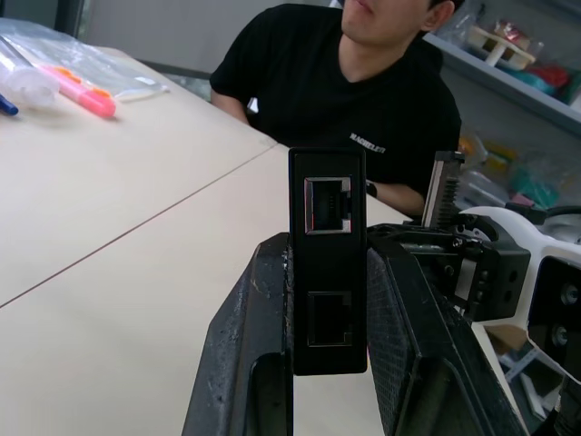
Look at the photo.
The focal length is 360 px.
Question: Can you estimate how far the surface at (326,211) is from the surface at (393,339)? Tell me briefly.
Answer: Just about 1.4 in.

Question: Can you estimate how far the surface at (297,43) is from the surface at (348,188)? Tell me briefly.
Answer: Just about 31.3 in.

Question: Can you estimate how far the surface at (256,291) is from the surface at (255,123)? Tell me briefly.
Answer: Just about 32.1 in.

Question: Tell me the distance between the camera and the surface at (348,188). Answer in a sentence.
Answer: It's roughly 3.6 in from the lens.

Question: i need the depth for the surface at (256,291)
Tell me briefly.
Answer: Close to 2.7 in.

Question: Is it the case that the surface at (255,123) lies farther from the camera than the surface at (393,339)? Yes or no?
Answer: yes

